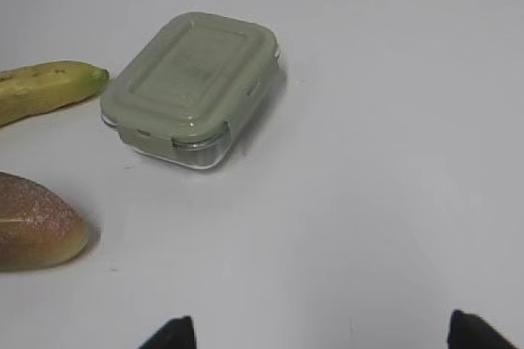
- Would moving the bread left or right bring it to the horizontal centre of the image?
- right
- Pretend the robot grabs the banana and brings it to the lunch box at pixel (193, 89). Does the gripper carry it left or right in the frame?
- right
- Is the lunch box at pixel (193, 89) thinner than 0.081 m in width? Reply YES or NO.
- NO
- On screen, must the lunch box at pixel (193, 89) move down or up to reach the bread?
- down
